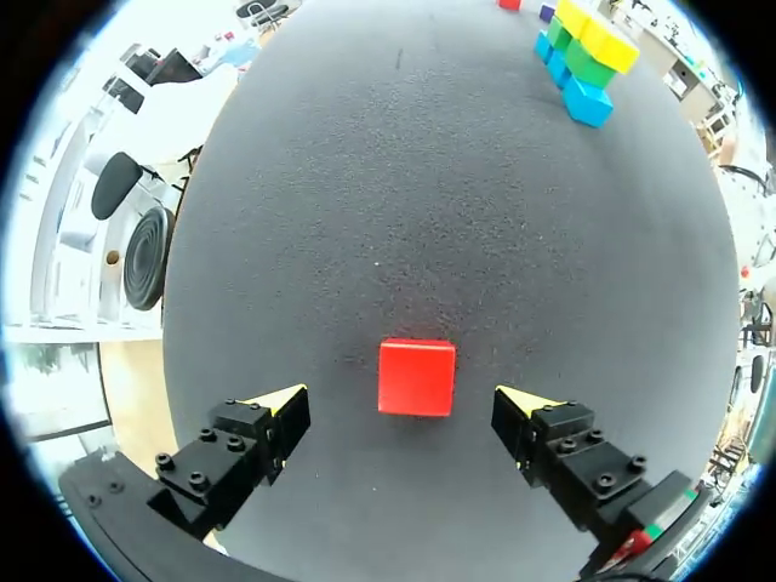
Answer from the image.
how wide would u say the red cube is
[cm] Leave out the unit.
3.2
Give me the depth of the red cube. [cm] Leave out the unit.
10.3
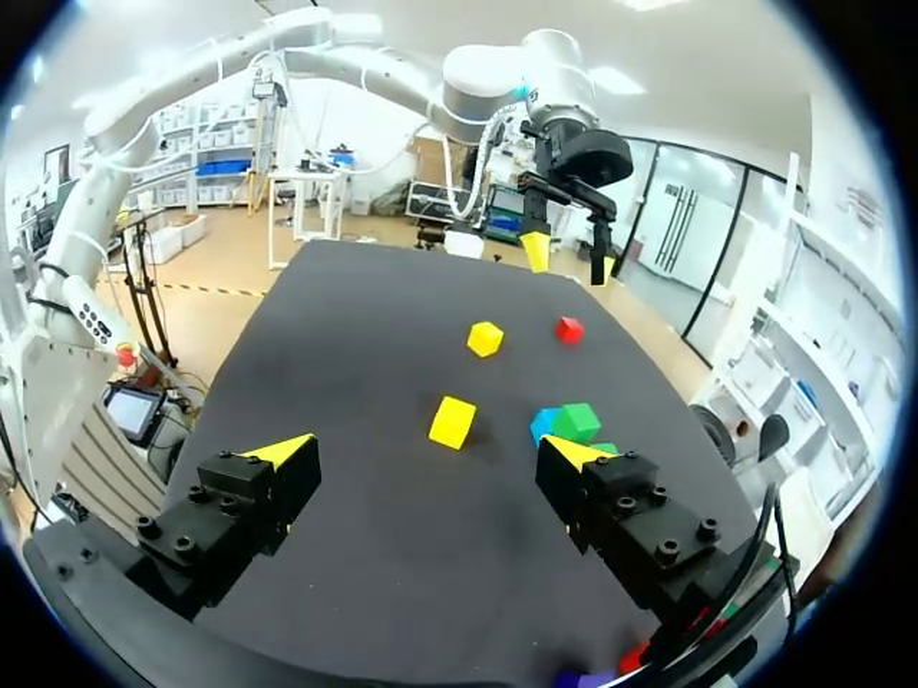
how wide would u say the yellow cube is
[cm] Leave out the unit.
3.0
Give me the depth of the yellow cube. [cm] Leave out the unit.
24.6
